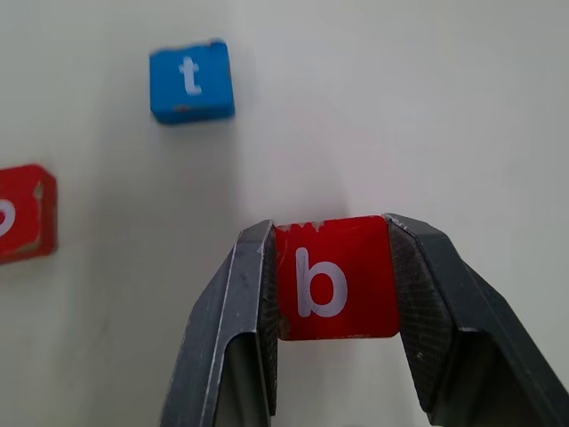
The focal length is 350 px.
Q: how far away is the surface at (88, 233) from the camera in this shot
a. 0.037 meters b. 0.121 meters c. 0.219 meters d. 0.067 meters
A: b. 0.121 meters
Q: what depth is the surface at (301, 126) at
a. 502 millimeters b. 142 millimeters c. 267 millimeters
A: b. 142 millimeters
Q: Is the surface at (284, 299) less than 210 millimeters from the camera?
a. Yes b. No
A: a. Yes
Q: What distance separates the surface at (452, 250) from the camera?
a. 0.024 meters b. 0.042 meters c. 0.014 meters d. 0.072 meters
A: d. 0.072 meters
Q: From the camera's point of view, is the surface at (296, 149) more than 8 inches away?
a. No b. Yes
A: a. No
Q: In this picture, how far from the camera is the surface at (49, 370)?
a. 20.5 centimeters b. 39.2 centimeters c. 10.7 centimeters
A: c. 10.7 centimeters
